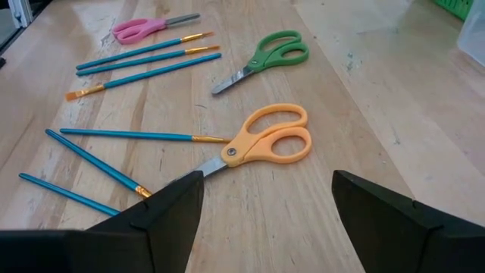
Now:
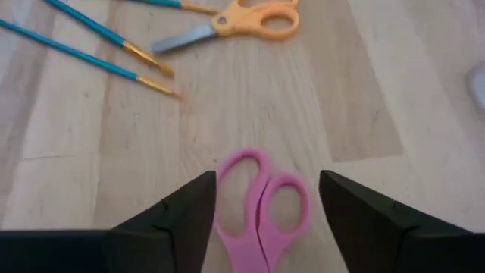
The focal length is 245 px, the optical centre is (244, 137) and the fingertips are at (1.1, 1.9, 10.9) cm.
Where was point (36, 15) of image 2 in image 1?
[63, 167]
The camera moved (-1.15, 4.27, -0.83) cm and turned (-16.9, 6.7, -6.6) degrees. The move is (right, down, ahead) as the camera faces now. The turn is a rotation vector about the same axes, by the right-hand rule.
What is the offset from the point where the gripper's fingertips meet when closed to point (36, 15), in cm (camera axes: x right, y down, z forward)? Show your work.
In image 1: (63, 167)
Lens distortion: small
Corrected for the turn = (63, 167) rotated by (16.9, -6.7, 6.6) degrees = (11, 68)
Disparity in y = 68 − 15 = 53 px
Pixels from centre = 68 − 137 = -69 px
Depth = (focal length × move down − pixels from centre × move ahead) ÷ disparity = (245 × 4.27 − (-69) × (-0.83)) ÷ 53 = (1046.15 − 57.27) ÷ 53 = 988.88 ÷ 53 = 18.7 cm
Right of the camera ≈ -16.0 cm
Down from the camera ≈ -9.4 cm
From the fingertips = (right, down, depth) − fingertips = (-16.0, -9.4, 18.7) − (1.1, 1.9, 10.9) = (-17.1, -11.3, 7.8) cm
Between the fingers? no
